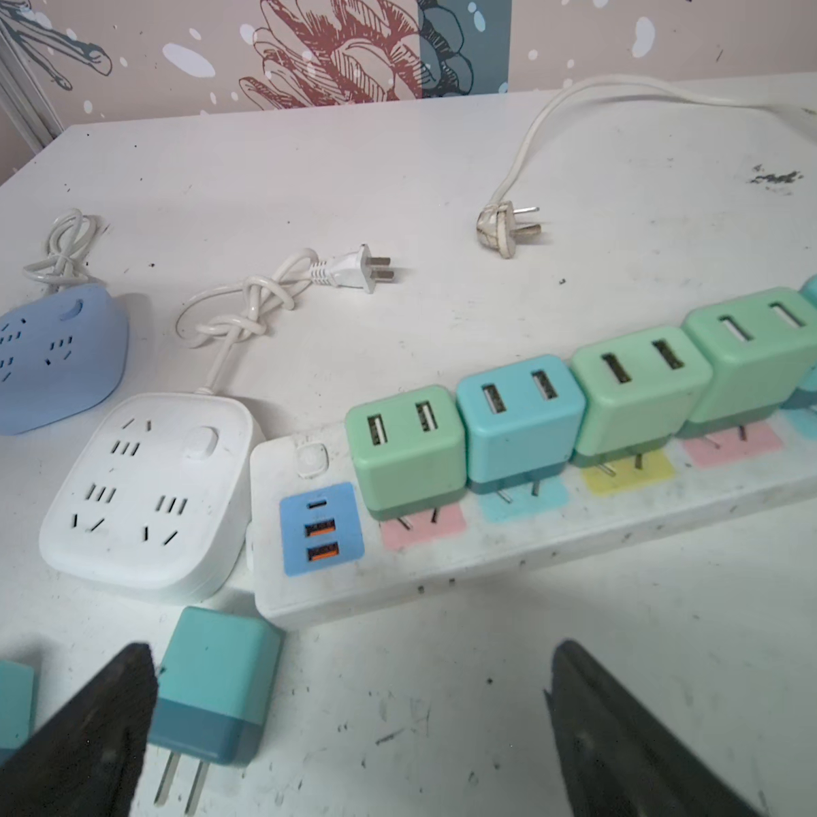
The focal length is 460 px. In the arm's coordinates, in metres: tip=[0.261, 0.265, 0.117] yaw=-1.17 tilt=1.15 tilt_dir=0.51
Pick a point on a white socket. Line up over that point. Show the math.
White socket: pixel (154, 495)
Where the gripper would land: (411, 722)
Offset right in the picture ≈ -0.113 m
Offset up in the picture ≈ 0.086 m
Picture right, in the arm's axes = (cos(yaw), sin(yaw)) = (cos(-1.17), sin(-1.17)) = (0.390, -0.921)
Picture up, in the arm's axes = (-sin(yaw), cos(yaw)) = (0.921, 0.390)
Move = offset right × picture right + offset up × picture up = -0.113 × (0.390, -0.921) + 0.086 × (0.921, 0.390) = (0.035, 0.138) m
New position = tip + move = (0.261, 0.265) + (0.035, 0.138) = (0.296, 0.403) m
Length of the move = √(0.035² + 0.138²) = 0.142 m
Already lined up (within 0.02 m)? 0.142 ≥ 0.02, so no
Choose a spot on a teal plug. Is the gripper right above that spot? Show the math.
Teal plug: pixel (213, 679)
Where the gripper would land: (411, 722)
Offset right in the picture ≈ -0.071 m
Offset up in the picture ≈ 0.012 m
Picture right, in the arm's axes = (cos(yaw), sin(yaw)) = (cos(-1.17), sin(-1.17)) = (0.390, -0.921)
Picture up, in the arm's axes = (-sin(yaw), cos(yaw)) = (0.921, 0.390)
Move = offset right × picture right + offset up × picture up = -0.071 × (0.390, -0.921) + 0.012 × (0.921, 0.390) = (-0.017, 0.070) m
New position = tip + move = (0.261, 0.265) + (-0.017, 0.070) = (0.244, 0.335) m
Length of the move = √((-0.017)² + 0.070²) = 0.072 m
Lined up (within 0.02 m)? 0.072 ≥ 0.02, so no
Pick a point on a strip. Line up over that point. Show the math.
Strip: pixel (478, 559)
Where the gripper would land: (411, 722)
Offset right in the picture ≈ 0.033 m
Offset up in the picture ≈ 0.046 m
Picture right, in the arm's axes = (cos(yaw), sin(yaw)) = (cos(-1.17), sin(-1.17)) = (0.390, -0.921)
Picture up, in the arm's axes = (-sin(yaw), cos(yaw)) = (0.921, 0.390)
Move = offset right × picture right + offset up × picture up = 0.033 × (0.390, -0.921) + 0.046 × (0.921, 0.390) = (0.055, -0.012) m
New position = tip + move = (0.261, 0.265) + (0.055, -0.012) = (0.316, 0.253) m
Length of the move = √(0.055² + (-0.012)²) = 0.056 m
Already lined up (within 0.02 m)? 0.056 ≥ 0.02, so no
